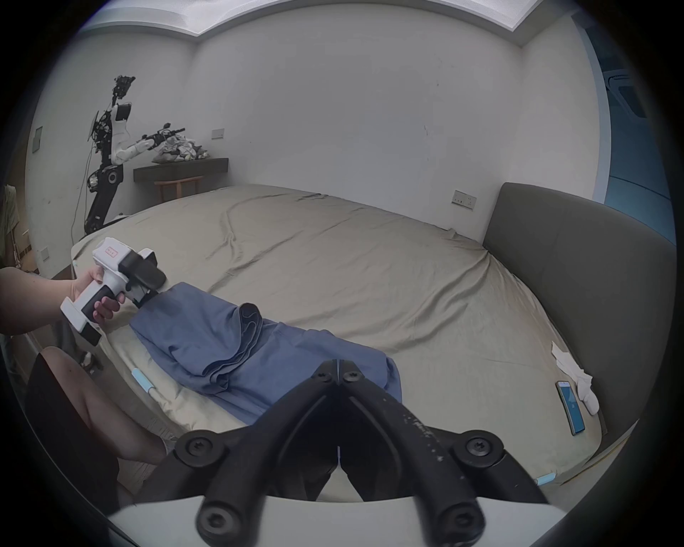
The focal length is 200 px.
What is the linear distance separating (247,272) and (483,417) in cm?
56.0

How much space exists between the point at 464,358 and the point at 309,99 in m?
1.719

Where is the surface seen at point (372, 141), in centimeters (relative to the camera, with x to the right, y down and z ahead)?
(20.8, -91.0, 118.5)

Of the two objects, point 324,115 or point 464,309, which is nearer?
point 464,309

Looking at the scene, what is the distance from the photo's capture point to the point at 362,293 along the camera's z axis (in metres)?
0.462

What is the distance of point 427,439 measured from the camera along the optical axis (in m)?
0.045

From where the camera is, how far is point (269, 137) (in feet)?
4.329

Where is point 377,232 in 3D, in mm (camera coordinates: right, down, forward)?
(159, -187, 890)

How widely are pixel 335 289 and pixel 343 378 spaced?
14.87 inches

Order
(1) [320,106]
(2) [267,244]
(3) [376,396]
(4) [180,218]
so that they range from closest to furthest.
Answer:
(3) [376,396], (2) [267,244], (4) [180,218], (1) [320,106]

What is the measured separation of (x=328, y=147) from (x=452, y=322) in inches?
54.35

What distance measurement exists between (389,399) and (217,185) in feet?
7.181

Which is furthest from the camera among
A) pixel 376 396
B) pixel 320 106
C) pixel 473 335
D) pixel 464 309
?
pixel 320 106

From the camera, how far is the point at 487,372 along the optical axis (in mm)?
299

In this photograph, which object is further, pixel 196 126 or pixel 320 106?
pixel 196 126

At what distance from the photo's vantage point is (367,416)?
62 mm

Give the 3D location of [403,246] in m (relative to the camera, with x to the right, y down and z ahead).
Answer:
(0.250, -0.114, 0.799)

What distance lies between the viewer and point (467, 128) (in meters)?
0.956

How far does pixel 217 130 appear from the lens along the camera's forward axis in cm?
135.0

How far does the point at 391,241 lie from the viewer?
81.7 cm

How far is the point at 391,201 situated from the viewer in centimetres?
135.2

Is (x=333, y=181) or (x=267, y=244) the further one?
(x=333, y=181)

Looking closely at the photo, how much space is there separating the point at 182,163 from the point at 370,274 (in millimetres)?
1581
